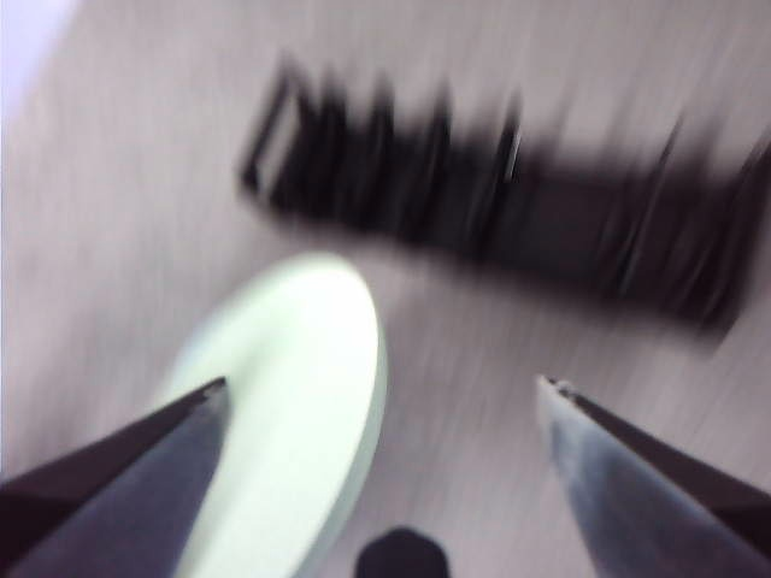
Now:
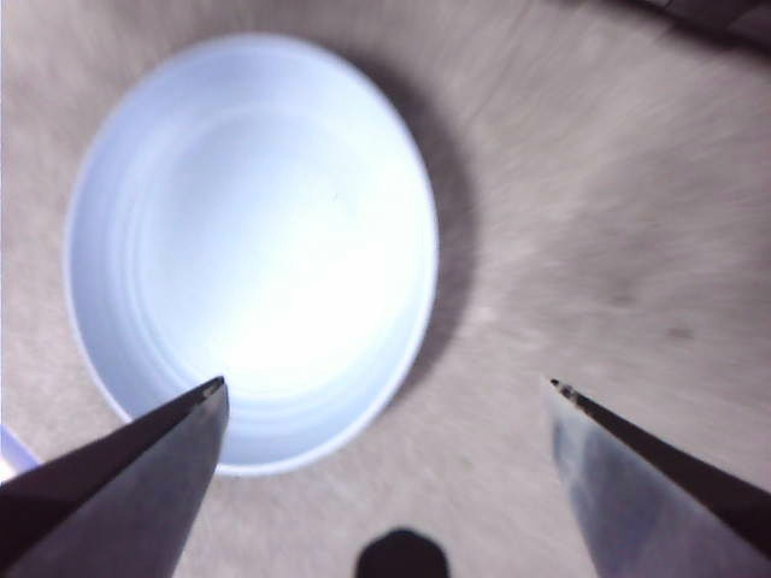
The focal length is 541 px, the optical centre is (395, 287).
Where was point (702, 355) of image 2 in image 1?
[495, 417]
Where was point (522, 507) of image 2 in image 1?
[426, 521]
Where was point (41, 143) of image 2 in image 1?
[141, 367]
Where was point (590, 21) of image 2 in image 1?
[420, 269]
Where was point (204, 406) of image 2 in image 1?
on the gripper
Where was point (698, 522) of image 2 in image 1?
on the gripper
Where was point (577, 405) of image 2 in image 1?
on the gripper
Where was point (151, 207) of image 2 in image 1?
hidden
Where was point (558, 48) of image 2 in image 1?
[408, 283]
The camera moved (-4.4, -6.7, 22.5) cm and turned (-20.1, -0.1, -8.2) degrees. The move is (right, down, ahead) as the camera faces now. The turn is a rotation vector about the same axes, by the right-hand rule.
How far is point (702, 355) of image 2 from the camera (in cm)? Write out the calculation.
In image 1: (495, 417)
Lens distortion: small
Corrected for the turn = (495, 417) rotated by (20.1, 0.1, 8.2) degrees = (488, 238)
Shift in x = 488 - 702 = -214 px
Pixels from centre = 488 - 395 = 93 px
Depth = (focal length * move right - pixels from centre * move ahead) / shift = (541 * (-4.4) - 93 * 22.5) / (-214) = (-2380.4 - 2092.5) / (-214) = -4472.9 / (-214) = 20.9 cm
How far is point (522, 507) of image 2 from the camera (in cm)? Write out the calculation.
In image 1: (426, 521)
Lens distortion: small
Corrected for the turn = (426, 521) rotated by (20.1, 0.1, 8.2) degrees = (406, 321)
Shift in y = 321 - 507 = -186 px
Pixels from centre = 321 - 287 = 34 px
Depth = (focal length * move down - pixels from centre * move ahead) / shift = (541 * (-6.7) - 34 * 22.5) / (-186) = (-3624.7 - 765) / (-186) = -4389.7 / (-186) = 23.6 cm
